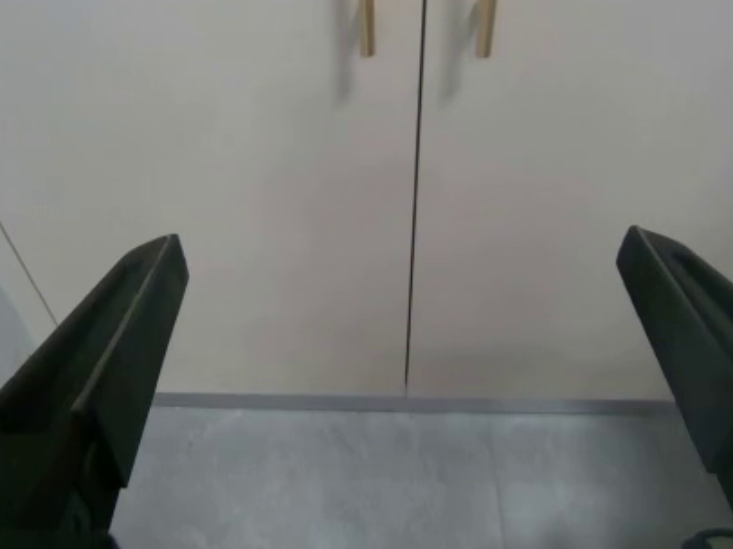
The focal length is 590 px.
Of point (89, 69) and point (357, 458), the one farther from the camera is point (357, 458).
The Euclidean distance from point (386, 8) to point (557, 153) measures nineteen centimetres.
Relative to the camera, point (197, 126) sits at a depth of fifty centimetres.
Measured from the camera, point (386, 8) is forty-three centimetres away.
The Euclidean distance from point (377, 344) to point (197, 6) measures forty-two centimetres.
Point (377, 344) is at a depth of seventy centimetres.
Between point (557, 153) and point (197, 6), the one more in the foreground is point (197, 6).
